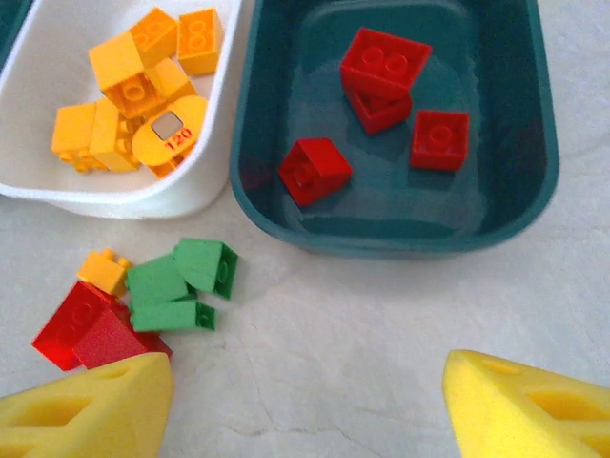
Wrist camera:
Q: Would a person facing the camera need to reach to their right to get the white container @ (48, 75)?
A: yes
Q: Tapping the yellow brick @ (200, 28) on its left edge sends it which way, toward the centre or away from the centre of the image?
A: toward the centre
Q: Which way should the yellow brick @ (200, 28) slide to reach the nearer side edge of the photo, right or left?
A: left
